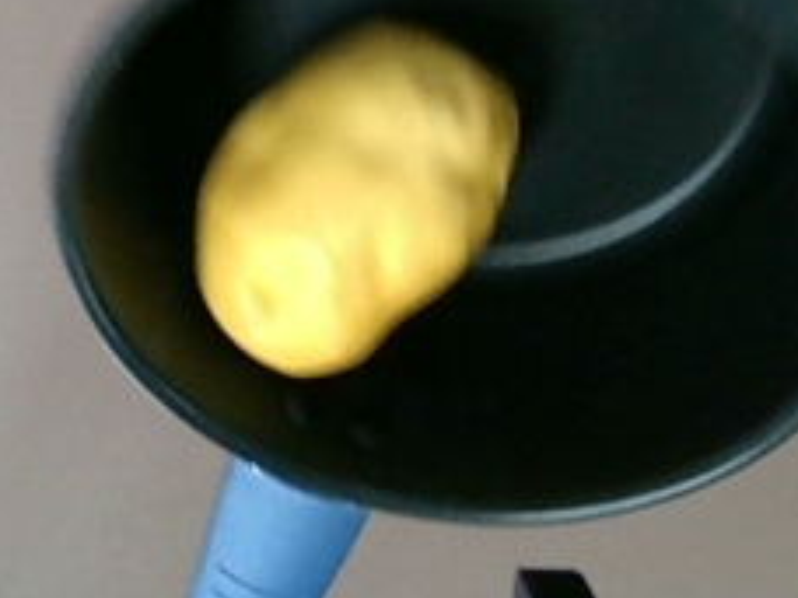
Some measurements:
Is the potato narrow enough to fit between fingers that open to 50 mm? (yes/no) no
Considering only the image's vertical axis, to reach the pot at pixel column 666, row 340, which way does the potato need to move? down
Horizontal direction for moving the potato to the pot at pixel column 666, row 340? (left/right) right
